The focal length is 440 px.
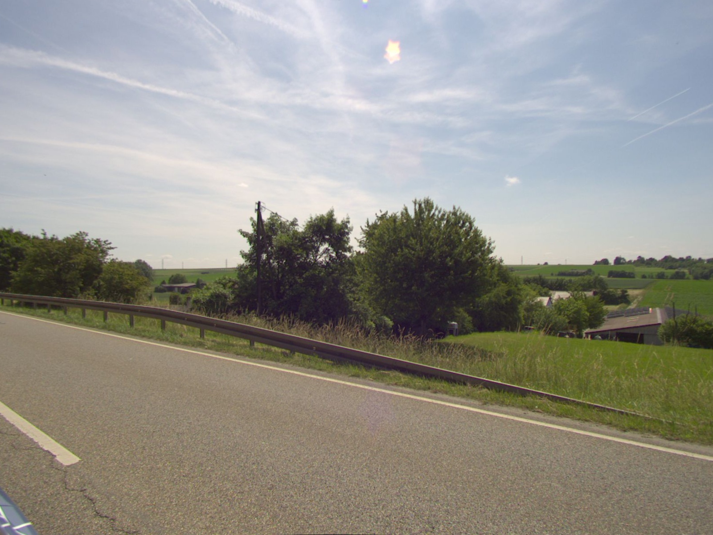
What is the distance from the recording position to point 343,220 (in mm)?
36102

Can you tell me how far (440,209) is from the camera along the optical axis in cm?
2657

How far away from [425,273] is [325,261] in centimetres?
1285

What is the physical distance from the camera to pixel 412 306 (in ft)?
94.3

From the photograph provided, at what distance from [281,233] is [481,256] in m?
19.5

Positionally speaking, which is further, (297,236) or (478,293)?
(297,236)

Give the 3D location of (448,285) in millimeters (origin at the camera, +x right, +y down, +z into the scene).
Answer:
(5339, 993, 26055)

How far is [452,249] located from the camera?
24.7m

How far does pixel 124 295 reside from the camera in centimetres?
2469

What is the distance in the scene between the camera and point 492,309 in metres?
68.1

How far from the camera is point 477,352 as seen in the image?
81.3ft

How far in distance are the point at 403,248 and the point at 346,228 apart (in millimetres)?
12905

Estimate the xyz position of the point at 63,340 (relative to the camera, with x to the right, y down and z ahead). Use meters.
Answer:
(-6.98, 1.70, 10.33)

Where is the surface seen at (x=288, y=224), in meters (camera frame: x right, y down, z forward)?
(-5.60, -3.50, 36.41)

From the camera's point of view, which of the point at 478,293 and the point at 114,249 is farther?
the point at 114,249

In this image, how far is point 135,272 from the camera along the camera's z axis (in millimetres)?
24729

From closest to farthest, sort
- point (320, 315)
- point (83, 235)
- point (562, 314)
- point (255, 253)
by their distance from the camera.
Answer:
point (83, 235) → point (320, 315) → point (255, 253) → point (562, 314)

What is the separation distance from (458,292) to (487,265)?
2.16m

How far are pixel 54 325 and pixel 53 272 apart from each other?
10376 millimetres

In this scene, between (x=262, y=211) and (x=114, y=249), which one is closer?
(x=114, y=249)

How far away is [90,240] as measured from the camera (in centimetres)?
2490

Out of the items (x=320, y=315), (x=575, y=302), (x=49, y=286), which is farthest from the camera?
(x=575, y=302)

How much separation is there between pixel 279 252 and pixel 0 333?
22.4m
